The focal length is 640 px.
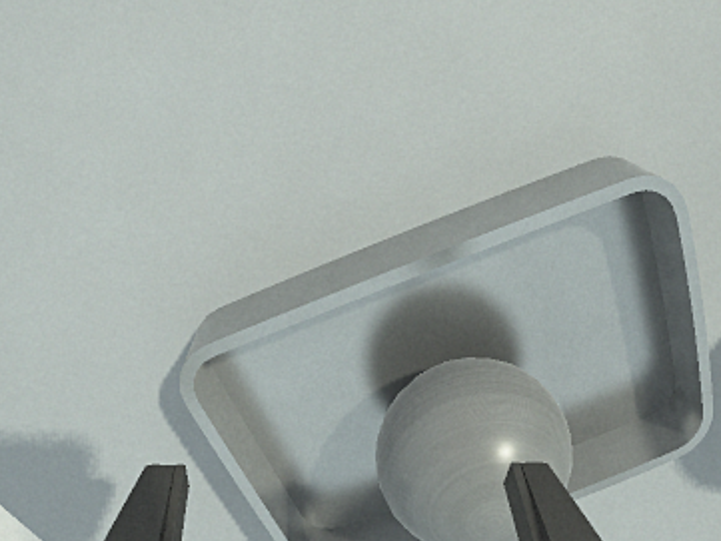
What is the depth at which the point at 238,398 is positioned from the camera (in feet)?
0.670

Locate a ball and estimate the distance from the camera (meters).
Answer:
(466, 452), 0.154 meters

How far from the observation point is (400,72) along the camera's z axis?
0.173 m

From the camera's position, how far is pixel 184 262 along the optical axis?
7.48 inches

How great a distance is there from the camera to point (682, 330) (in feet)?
0.622

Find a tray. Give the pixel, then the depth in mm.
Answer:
(508,302), 197 mm

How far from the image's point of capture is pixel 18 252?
18.5cm

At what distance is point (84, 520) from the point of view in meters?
0.226

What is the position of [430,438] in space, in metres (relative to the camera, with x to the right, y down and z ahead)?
(0.018, 0.043, 0.160)

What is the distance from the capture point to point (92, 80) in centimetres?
16.8

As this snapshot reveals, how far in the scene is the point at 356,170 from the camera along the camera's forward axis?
7.20 inches
